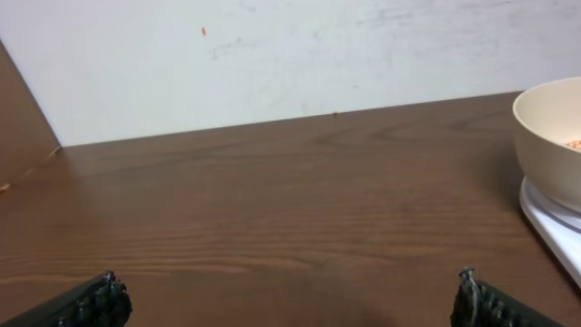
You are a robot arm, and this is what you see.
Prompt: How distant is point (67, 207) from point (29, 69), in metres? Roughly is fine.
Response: Roughly 0.28 meters

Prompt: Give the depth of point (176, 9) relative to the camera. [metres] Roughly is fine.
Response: Roughly 0.54 meters

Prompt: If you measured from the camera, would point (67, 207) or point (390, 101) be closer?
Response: Point (67, 207)

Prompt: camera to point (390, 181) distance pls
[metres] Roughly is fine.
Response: Roughly 0.41 meters

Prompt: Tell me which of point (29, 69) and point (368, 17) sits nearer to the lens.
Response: Point (368, 17)

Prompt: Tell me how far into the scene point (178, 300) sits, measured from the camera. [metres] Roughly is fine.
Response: Roughly 0.31 meters

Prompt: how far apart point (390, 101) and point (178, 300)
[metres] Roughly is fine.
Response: Roughly 0.45 meters

